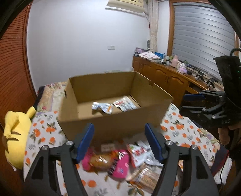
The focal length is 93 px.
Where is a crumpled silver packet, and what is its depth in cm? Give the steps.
Position in the image: (102, 106)
Opposite edges: (92, 104), (112, 110)
Span in the image = √((112 - 92)² + (110 - 104)²) = 21 px
Physical span ≈ 8.5 cm
Distance from the camera = focal length · physical span / span in the image = 93 · 8.5 / 21 = 37.6 cm
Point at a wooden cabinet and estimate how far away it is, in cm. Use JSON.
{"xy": [162, 78], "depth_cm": 149.2}
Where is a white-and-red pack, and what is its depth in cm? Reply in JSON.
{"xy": [140, 154], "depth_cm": 21.1}
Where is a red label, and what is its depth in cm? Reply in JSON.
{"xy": [125, 104], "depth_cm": 39.3}
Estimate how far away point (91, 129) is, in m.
0.10
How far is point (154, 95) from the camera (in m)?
0.32
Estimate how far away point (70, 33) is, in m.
1.29
